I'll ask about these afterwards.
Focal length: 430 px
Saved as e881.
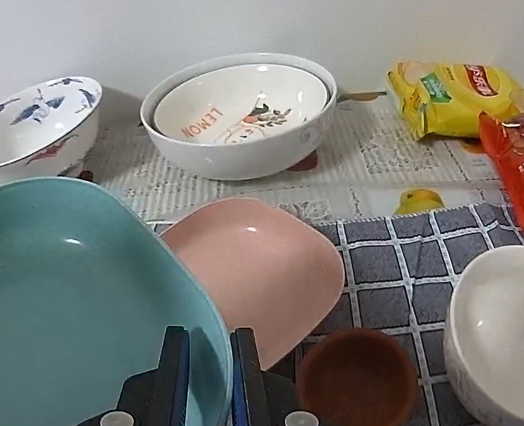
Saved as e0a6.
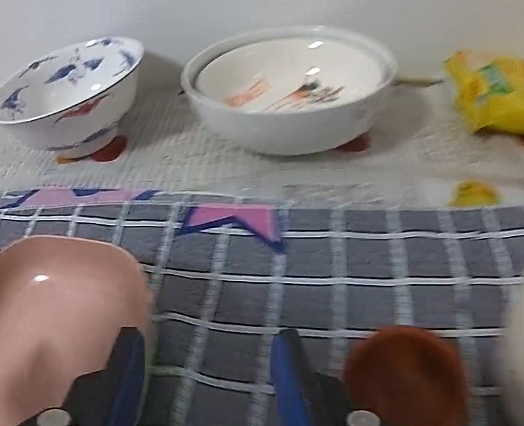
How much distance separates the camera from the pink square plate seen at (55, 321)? around 246 mm
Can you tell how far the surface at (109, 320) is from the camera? around 244 mm
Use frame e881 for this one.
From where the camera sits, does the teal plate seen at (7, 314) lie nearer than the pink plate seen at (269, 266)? yes
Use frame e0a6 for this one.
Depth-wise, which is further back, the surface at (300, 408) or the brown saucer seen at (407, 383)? the brown saucer seen at (407, 383)
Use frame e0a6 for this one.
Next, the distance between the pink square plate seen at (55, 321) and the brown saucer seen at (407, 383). around 217 mm
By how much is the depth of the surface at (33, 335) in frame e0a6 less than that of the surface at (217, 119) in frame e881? 237 mm
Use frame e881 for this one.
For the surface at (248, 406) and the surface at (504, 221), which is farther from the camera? the surface at (504, 221)
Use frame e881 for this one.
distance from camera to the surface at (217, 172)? around 376 mm
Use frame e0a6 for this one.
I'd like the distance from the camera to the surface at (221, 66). around 425 mm
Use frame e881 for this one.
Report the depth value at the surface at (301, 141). around 360 mm
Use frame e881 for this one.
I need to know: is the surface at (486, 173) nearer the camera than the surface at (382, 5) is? yes
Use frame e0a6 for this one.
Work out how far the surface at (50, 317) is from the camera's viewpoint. around 248 mm
